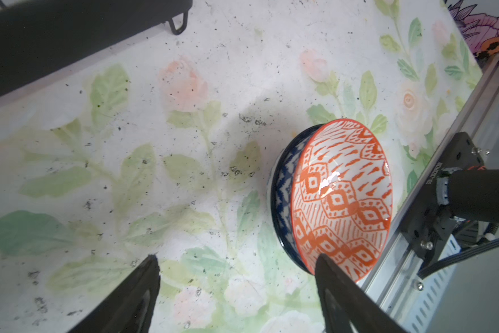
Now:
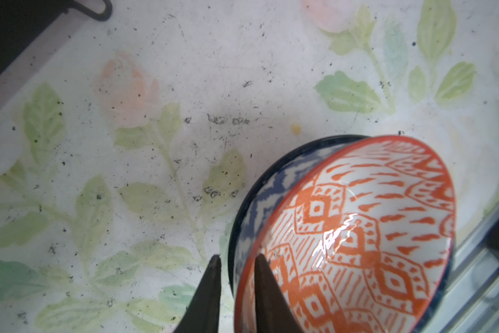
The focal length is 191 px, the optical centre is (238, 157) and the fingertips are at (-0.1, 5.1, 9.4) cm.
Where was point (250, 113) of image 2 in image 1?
[267, 119]
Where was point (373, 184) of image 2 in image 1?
[342, 157]
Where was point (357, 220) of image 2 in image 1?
[339, 185]
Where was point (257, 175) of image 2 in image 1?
[268, 163]
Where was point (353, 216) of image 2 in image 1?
[335, 183]
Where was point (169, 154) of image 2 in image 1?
[208, 137]
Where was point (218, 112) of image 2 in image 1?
[246, 113]
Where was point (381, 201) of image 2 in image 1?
[349, 167]
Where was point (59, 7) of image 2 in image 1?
[162, 18]
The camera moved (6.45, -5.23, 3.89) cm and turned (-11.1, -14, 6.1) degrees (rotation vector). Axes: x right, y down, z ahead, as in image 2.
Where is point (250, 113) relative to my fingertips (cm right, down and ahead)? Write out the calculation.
In image 1: (267, 119)
Lens distortion: small
Corrected for the turn = (267, 119) rotated by (11.1, 14, -6.1) degrees = (314, 68)
Shift in x = 314 - 250 = 64 px
Pixels from centre = 314 - 238 = 76 px
Depth = (focal length · move right - pixels from centre · move ahead) / shift = (191 · 6.45 - 76 · 3.89) / 64 = (1231.95 - 295.64) / 64 = 936.31 / 64 = 14.6 cm
Right of the camera ≈ 0.9 cm
Down from the camera ≈ -3.1 cm
Offset = (right, down, depth) - fingertips = (0.9, -3.1, 14.6) - (-0.1, 5.1, 9.4) = (1.0, -8.2, 5.2) cm
Would closing now pinch that exact spot? no
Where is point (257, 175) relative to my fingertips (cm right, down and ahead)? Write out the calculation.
In image 1: (268, 163)
Lens distortion: small
Corrected for the turn = (268, 163) rotated by (11.1, 14, -6.1) degrees = (318, 118)
Shift in x = 318 - 257 = 61 px
Pixels from centre = 318 - 238 = 80 px
Depth = (focal length · move right - pixels from centre · move ahead) / shift = (191 · 6.45 - 80 · 3.89) / 61 = (1231.95 - 311.2) / 61 = 920.75 / 61 = 15.1 cm
Right of the camera = (x - centre x) · depth / focal length = (257 - 238) · 15.1 / 191 = 1.5 cm
Down from the camera = (y - centre y) · depth / focal length = (175 - 157) · 15.1 / 191 = 1.4 cm
Offset = (right, down, depth) - fingertips = (1.5, 1.4, 15.1) - (-0.1, 5.1, 9.4) = (1.6, -3.7, 5.7) cm
Would closing now pinch that exact spot? no
